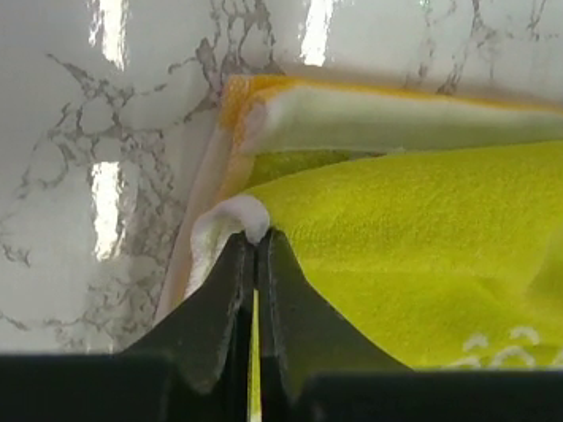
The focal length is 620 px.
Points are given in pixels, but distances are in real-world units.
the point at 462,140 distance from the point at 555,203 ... 4.0 centimetres.
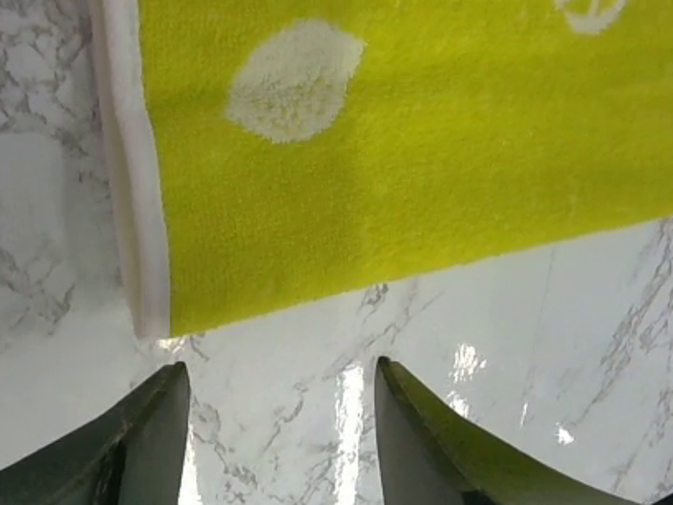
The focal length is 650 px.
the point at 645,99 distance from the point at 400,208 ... 10.8 centimetres.
